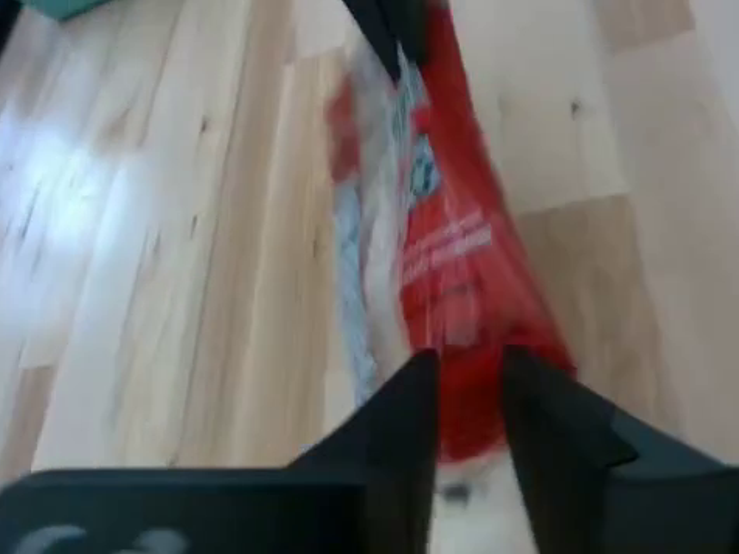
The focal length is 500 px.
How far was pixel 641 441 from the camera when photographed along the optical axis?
0.199 ft

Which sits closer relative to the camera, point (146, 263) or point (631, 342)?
point (631, 342)

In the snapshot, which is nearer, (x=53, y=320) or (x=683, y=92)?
(x=683, y=92)

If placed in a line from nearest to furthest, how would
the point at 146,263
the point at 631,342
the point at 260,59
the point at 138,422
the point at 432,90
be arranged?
the point at 432,90 → the point at 631,342 → the point at 138,422 → the point at 146,263 → the point at 260,59

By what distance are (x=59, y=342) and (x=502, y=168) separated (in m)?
0.270

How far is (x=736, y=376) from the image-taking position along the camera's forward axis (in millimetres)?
153

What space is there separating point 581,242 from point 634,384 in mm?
60

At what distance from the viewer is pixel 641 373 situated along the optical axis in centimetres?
16.6

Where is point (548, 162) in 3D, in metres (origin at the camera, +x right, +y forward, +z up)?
(0.080, 0.218, 0.051)

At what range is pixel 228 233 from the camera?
0.288 metres

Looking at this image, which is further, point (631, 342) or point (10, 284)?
point (10, 284)

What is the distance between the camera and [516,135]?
23.2 centimetres

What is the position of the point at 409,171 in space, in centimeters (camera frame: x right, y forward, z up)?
(1.0, 12.9, 2.7)

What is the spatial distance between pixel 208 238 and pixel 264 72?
12.1cm

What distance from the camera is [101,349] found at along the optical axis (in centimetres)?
29.3

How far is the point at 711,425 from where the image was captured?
150 millimetres

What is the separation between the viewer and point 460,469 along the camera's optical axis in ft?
0.590

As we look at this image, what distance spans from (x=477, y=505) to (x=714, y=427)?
0.083 metres

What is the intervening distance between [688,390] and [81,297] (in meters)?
0.325

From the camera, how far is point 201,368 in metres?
0.256

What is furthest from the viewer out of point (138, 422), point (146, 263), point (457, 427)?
point (146, 263)

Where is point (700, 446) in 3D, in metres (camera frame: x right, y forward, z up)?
(0.106, 0.149, -0.054)

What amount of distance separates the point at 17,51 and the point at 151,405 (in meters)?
0.442
